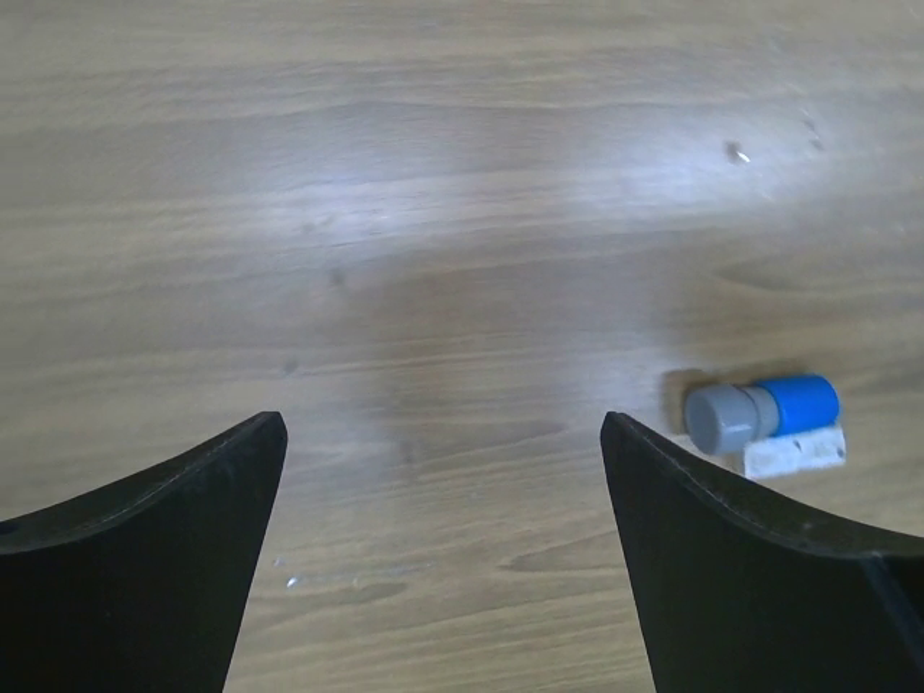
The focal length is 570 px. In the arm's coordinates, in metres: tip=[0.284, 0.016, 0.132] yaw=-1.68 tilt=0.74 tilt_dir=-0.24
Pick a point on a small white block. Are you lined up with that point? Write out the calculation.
Small white block: pixel (819, 448)
Where the gripper would land if lowered vertically: (423, 358)
Error right in the picture: about 0.197 m
Error up in the picture: about -0.049 m
Picture right, in the arm's axes = (cos(yaw), sin(yaw)) = (cos(-1.68), sin(-1.68)) = (-0.109, -0.994)
Picture up, in the arm's axes = (-sin(yaw), cos(yaw)) = (0.994, -0.109)
Move = error right * picture right + error up * picture up = 0.197 * (-0.109, -0.994) + (-0.049) * (0.994, -0.109) = (-0.070, -0.190) m
Target = tip + move = (0.284, 0.016) + (-0.070, -0.190) = (0.214, -0.174) m
Length of the move = sqrt((-0.070)^2 + (-0.190)^2) = 0.202 m
Lined up (within 0.02 m)? 0.202 >= 0.02, so no
